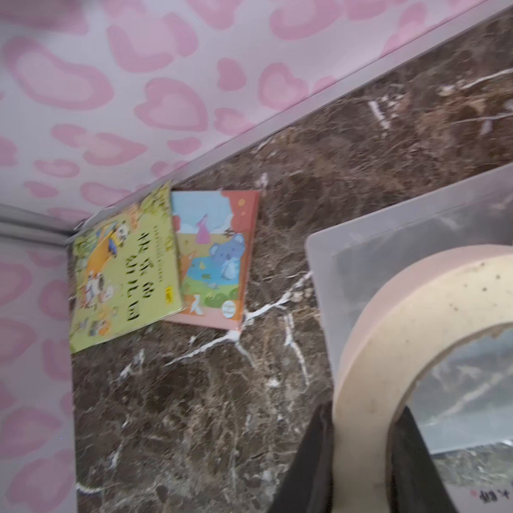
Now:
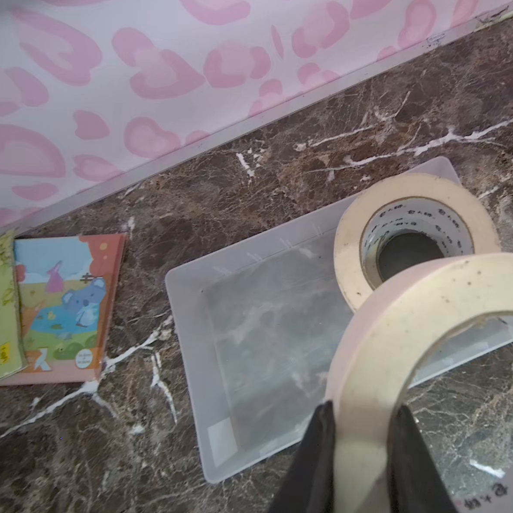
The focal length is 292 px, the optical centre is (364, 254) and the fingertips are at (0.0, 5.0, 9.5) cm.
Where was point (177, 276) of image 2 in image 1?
[318, 241]
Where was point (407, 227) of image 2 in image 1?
out of view
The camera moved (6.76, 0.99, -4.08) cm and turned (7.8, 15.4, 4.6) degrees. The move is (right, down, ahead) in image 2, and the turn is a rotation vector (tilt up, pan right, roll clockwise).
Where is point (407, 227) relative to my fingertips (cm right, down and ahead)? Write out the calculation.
In image 1: out of view, so can't triangulate
Depth by eye: about 25.7 cm
Right of the camera = (x - centre x) * depth / focal length = (407 - 364) * 25.7 / 292 = 3.8 cm
Down from the camera = (y - centre y) * depth / focal length = (227 - 254) * 25.7 / 292 = -2.4 cm
From the fingertips = (right, down, depth) - fingertips = (3.8, -2.4, 25.7) - (0.0, 5.0, 9.5) = (3.8, -7.4, 16.2) cm
Between the fingers? no
